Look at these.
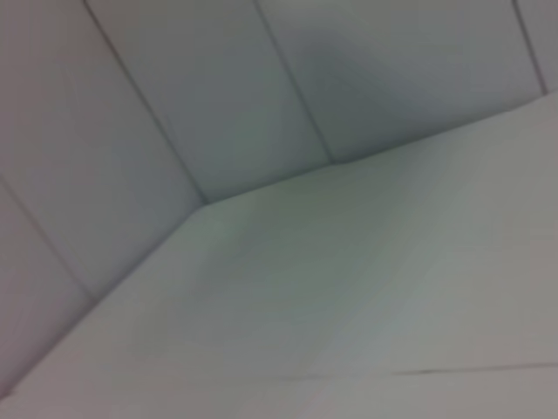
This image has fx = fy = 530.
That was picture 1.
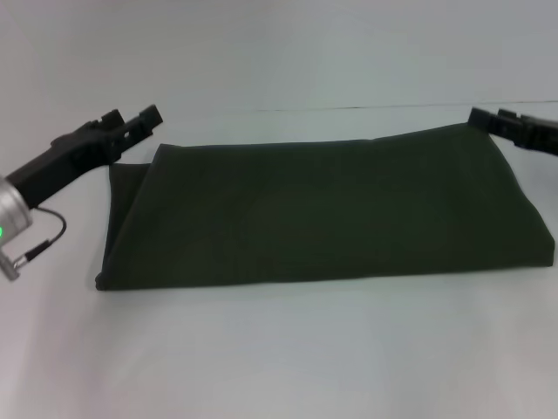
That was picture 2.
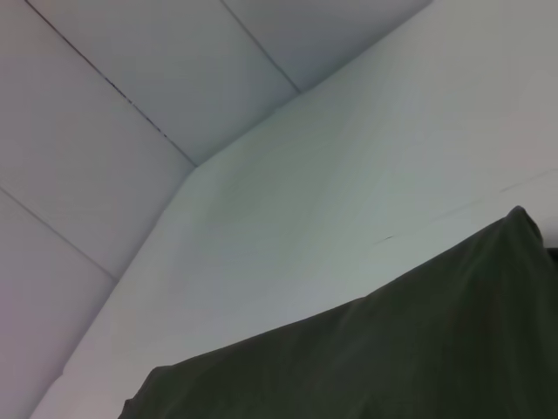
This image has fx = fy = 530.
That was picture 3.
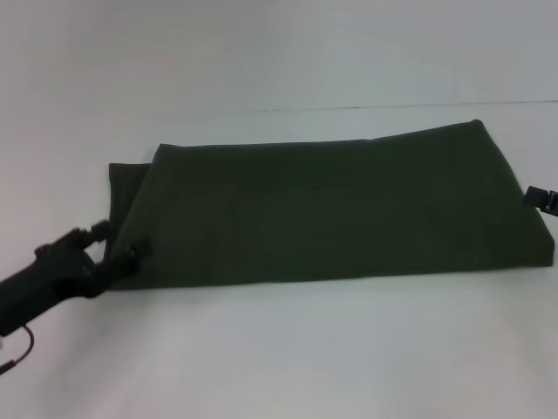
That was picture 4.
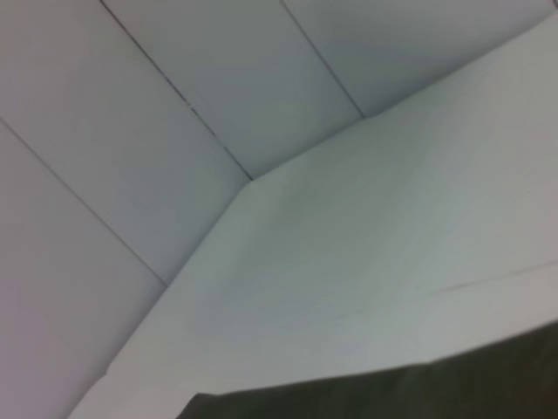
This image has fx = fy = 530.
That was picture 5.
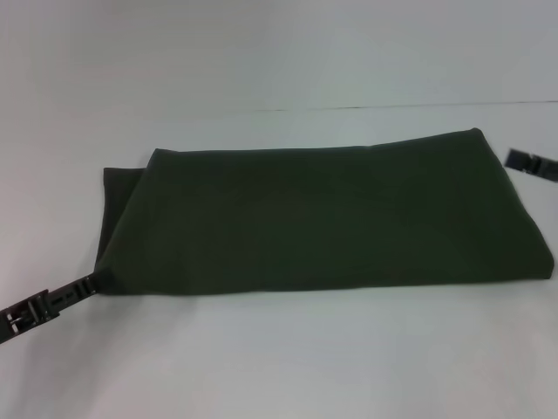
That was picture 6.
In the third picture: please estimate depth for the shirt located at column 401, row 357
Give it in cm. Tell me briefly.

Close to 37 cm.

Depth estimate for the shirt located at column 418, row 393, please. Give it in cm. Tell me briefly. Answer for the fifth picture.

Somewhere near 40 cm.

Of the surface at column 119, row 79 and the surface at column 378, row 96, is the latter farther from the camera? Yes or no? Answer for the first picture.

No

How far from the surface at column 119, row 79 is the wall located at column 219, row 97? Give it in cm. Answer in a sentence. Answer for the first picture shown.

It's about 24 cm.

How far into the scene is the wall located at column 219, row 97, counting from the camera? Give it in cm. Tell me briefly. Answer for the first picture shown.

Depth: 108 cm.

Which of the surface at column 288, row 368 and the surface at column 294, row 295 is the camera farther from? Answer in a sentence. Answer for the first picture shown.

The surface at column 294, row 295 sits farther back.

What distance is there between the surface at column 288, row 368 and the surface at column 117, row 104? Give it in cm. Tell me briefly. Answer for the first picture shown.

Somewhere around 81 cm.

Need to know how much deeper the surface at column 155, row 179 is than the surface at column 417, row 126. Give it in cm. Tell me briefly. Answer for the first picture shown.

28 cm, approximately.

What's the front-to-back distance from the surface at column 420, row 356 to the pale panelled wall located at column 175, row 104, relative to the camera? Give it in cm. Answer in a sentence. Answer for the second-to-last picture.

It's 81 cm deeper.

